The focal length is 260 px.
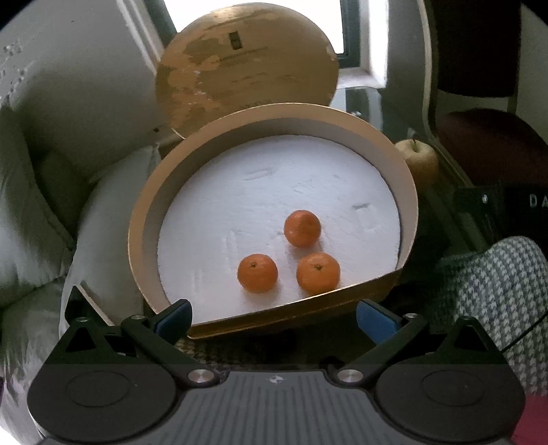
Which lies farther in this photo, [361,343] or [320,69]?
[320,69]

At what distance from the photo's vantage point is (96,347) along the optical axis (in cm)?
6.2

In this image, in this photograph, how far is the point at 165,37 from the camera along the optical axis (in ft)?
1.339

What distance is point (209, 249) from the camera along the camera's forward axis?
1.091 ft

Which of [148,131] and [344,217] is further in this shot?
[148,131]

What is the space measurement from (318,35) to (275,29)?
84mm

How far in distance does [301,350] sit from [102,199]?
1.606 ft

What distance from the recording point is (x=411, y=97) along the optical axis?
49.8 centimetres

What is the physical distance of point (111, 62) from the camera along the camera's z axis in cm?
35.7

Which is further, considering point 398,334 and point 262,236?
point 262,236

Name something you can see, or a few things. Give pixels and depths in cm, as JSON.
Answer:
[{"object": "houndstooth cloth", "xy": [493, 283], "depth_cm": 22.8}, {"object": "apple", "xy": [419, 161], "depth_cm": 29.4}, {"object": "round golden box", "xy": [137, 218], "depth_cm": 31.7}]

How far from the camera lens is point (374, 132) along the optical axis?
0.312 meters

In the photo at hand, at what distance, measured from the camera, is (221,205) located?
36.7cm

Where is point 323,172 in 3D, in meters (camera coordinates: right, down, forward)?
(0.066, -0.100, 0.362)

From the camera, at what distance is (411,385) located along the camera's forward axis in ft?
0.162

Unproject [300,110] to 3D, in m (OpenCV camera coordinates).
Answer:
(0.036, -0.209, 0.370)

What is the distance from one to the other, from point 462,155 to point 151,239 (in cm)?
59.6

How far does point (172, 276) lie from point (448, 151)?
0.577 m
